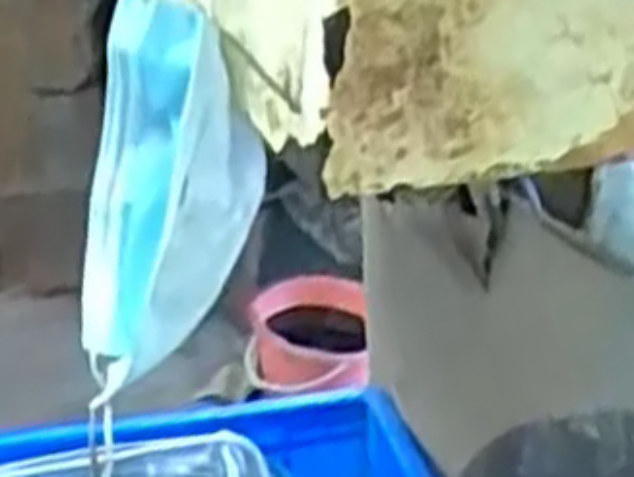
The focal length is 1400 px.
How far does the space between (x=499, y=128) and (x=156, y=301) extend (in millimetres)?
153

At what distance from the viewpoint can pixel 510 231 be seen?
67.5 cm

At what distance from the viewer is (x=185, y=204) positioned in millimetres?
535

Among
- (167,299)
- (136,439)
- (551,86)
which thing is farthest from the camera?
(136,439)

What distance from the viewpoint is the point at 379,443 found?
0.843 m

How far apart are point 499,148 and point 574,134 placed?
3.0 centimetres

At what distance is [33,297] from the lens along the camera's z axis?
220.0 centimetres

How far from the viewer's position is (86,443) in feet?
2.562

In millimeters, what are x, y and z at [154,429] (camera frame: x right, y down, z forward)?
(-91, 107, 785)

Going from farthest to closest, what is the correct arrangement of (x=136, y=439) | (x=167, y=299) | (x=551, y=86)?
(x=136, y=439) > (x=167, y=299) > (x=551, y=86)

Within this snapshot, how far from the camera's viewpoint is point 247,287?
2057mm

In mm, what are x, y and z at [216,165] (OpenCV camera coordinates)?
(-39, -28, 535)

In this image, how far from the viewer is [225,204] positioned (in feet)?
1.785

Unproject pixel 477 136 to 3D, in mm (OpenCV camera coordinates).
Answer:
(56, -36, 497)

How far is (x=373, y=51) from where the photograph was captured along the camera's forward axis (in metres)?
0.463

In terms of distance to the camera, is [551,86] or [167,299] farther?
[167,299]

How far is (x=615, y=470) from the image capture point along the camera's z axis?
0.652 metres

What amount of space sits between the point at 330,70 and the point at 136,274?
0.451ft

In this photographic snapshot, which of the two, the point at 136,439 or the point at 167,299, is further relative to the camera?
the point at 136,439

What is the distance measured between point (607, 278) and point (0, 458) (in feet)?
1.153

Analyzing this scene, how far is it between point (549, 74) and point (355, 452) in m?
0.398
